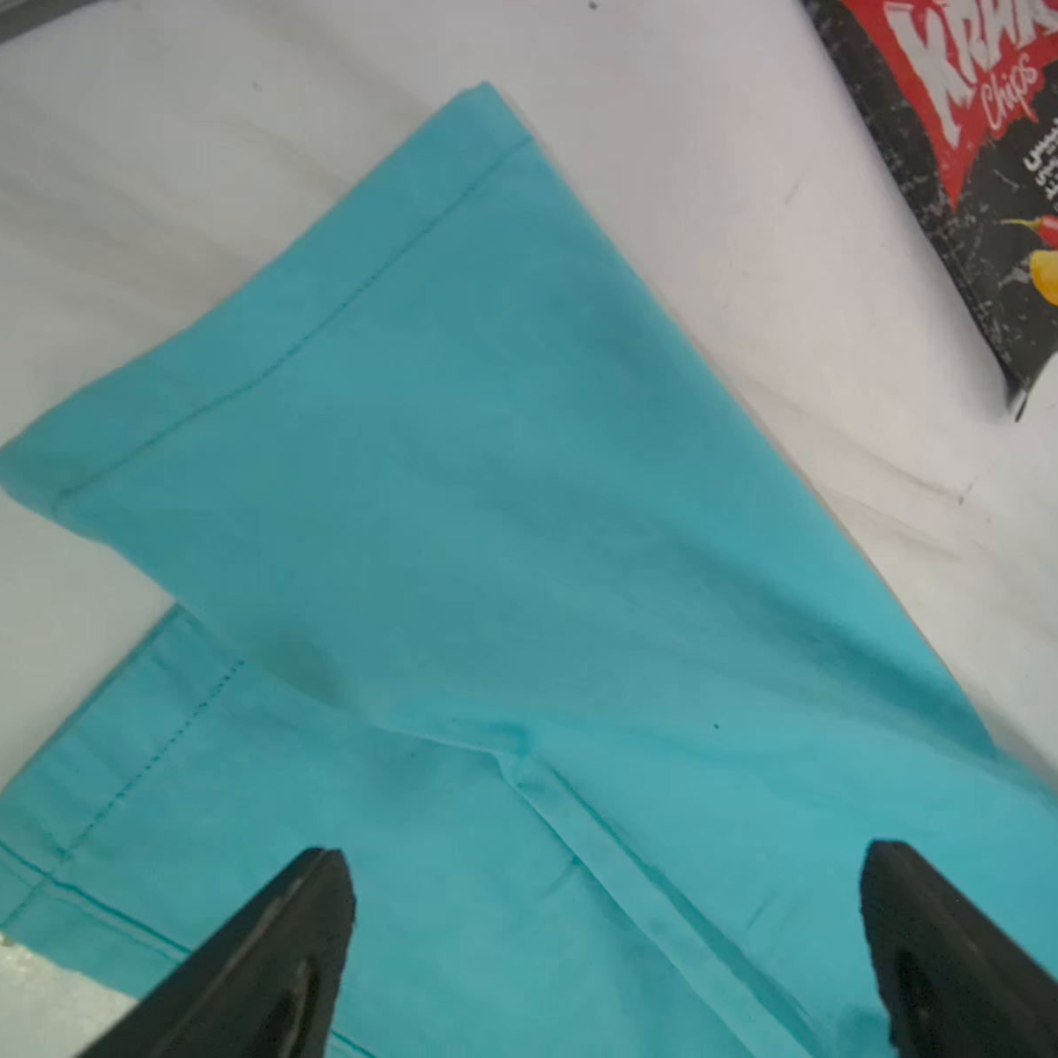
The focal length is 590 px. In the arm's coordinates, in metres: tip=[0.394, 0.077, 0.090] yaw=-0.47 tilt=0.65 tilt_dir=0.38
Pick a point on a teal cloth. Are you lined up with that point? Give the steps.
Teal cloth: pixel (538, 659)
Where the gripper would land if lowered vertically: (461, 732)
Offset right in the picture ≈ 0.020 m
Offset up in the picture ≈ 0.017 m
Picture right, in the arm's axes = (cos(yaw), sin(yaw)) = (cos(-0.47), sin(-0.47)) = (0.892, -0.453)
Picture up, in the arm's axes = (-sin(yaw), cos(yaw)) = (0.453, 0.892)
Move = offset right · picture right + offset up · picture up = 0.020 · (0.892, -0.453) + 0.017 · (0.453, 0.892) = (0.026, 0.006) m
Goal = tip + move = (0.394, 0.077) + (0.026, 0.006) = (0.420, 0.083) m
Length of the move = √(0.026² + 0.006²) = 0.027 m
Lined up (within 0.02 m)? 0.027 ≥ 0.02, so no
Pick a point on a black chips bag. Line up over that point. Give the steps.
Black chips bag: pixel (985, 85)
Where the gripper would land if lowered vertically: (461, 732)
Offset right in the picture ≈ 0.213 m
Offset up in the picture ≈ 0.219 m
Picture right, in the arm's axes = (cos(yaw), sin(yaw)) = (cos(-0.47), sin(-0.47)) = (0.892, -0.453)
Picture up, in the arm's axes = (-sin(yaw), cos(yaw)) = (0.453, 0.892)
Move = offset right · picture right + offset up · picture up = 0.213 · (0.892, -0.453) + 0.219 · (0.453, 0.892) = (0.289, 0.099) m
Goal = tip + move = (0.394, 0.077) + (0.289, 0.099) = (0.683, 0.176) m
Length of the move = √(0.289² + 0.099²) = 0.305 m
Lined up before the move (within 0.02 m)? 0.305 ≥ 0.02, so no
